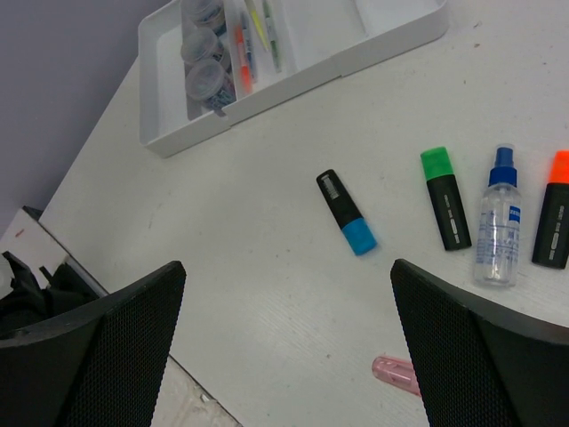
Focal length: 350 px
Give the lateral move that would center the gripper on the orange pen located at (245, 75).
My estimate is 6.5 cm left.

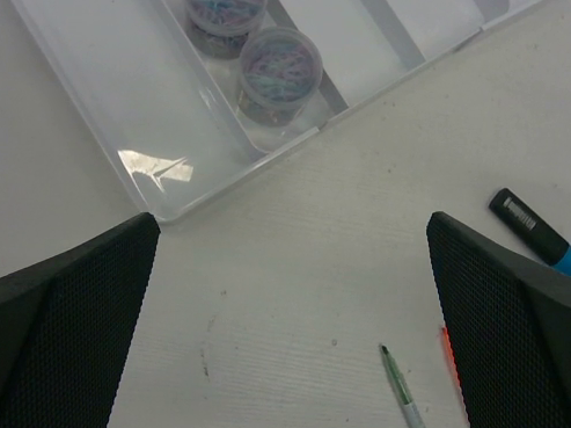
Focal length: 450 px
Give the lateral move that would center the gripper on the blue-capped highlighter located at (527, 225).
My estimate is 19.3 cm right.

